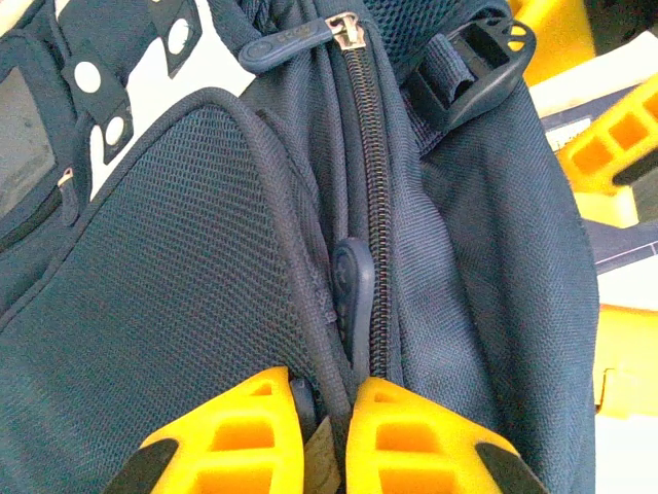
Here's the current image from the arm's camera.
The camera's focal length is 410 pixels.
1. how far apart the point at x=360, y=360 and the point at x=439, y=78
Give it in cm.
about 9.9 cm
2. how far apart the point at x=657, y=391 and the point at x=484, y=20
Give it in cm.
about 30.1 cm
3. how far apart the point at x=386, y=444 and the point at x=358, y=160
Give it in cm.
about 7.2 cm
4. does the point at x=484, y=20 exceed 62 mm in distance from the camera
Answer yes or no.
yes
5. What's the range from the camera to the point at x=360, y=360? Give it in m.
about 0.092 m
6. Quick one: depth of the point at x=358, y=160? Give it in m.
about 0.112 m
